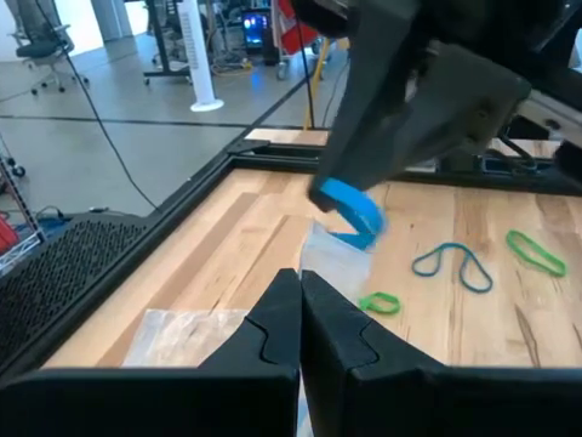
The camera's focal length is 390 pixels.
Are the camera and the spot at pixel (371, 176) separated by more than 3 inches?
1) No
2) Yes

2)

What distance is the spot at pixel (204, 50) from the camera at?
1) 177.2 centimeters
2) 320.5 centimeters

2)

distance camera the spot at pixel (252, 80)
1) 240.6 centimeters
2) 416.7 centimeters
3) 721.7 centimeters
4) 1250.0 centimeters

2)

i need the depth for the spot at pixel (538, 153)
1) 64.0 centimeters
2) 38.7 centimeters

1)

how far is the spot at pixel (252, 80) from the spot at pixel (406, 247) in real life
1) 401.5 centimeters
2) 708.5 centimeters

1)

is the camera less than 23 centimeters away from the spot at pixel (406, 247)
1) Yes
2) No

2)

